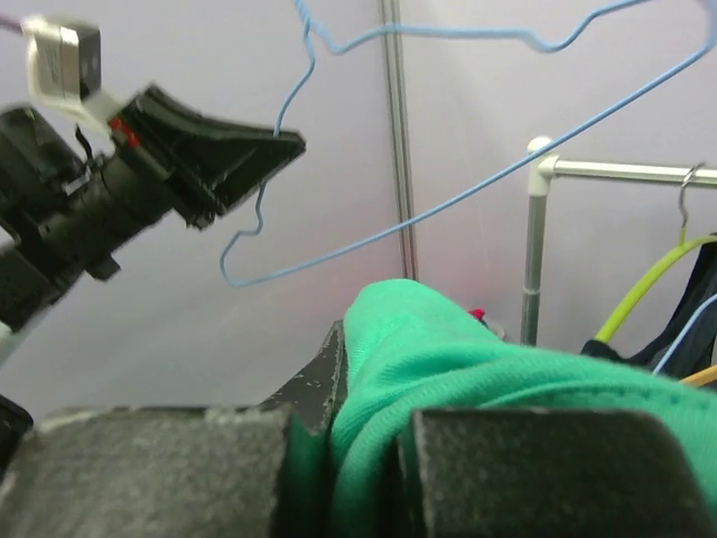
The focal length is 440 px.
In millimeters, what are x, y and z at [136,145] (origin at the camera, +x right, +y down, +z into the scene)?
(-151, -86, 290)

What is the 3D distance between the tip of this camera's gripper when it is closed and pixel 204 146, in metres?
0.220

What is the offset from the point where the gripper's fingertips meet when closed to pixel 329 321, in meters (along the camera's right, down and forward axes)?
(-0.077, 0.093, 0.896)

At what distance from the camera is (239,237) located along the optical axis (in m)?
0.838

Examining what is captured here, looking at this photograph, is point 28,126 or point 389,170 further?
point 389,170

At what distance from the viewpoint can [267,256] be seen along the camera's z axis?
0.899 meters

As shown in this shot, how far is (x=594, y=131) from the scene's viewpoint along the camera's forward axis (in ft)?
2.243

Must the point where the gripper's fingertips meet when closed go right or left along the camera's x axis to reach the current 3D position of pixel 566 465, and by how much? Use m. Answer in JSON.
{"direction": "right", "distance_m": 0.017}

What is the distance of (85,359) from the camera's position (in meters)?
0.737

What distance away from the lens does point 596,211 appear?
2.383ft

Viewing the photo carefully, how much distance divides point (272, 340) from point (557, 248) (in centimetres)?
60.9

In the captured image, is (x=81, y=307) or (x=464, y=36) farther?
(x=464, y=36)

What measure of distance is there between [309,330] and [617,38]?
78.2 cm

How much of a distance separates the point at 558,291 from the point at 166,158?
2.472ft

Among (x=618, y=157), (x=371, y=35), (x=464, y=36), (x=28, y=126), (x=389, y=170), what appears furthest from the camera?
(x=389, y=170)

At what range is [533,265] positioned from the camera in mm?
552

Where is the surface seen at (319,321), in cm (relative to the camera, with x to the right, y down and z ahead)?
(-10.1, 11.0, 102.8)

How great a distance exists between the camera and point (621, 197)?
0.689m

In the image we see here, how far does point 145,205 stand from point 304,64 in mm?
629

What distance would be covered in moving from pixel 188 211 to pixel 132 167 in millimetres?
46

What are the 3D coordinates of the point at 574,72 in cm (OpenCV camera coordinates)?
(32.9, -31.4, 67.6)

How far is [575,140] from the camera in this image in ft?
2.334

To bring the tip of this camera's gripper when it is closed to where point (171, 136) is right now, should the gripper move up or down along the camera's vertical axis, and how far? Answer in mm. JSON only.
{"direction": "up", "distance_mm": 112}

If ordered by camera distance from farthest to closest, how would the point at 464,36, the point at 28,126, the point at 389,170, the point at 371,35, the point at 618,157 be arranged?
the point at 389,170 → the point at 371,35 → the point at 464,36 → the point at 618,157 → the point at 28,126

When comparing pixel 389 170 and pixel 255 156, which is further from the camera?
pixel 389 170

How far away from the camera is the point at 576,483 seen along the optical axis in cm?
3.1

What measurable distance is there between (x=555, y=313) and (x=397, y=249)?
41.3 centimetres
